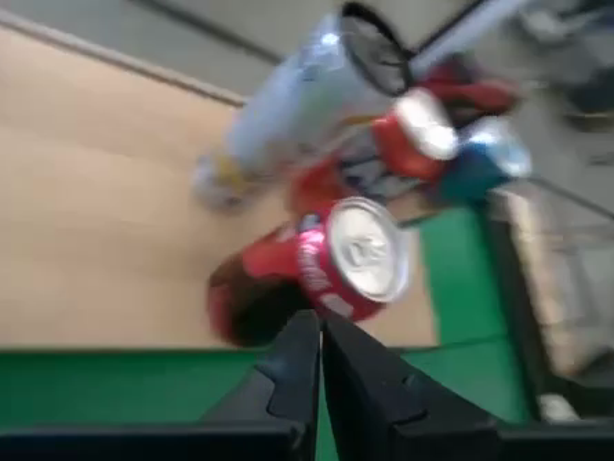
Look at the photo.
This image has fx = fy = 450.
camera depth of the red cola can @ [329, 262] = 21 cm
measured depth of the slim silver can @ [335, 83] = 21 cm
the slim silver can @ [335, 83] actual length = 16 cm
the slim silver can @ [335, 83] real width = 5 cm
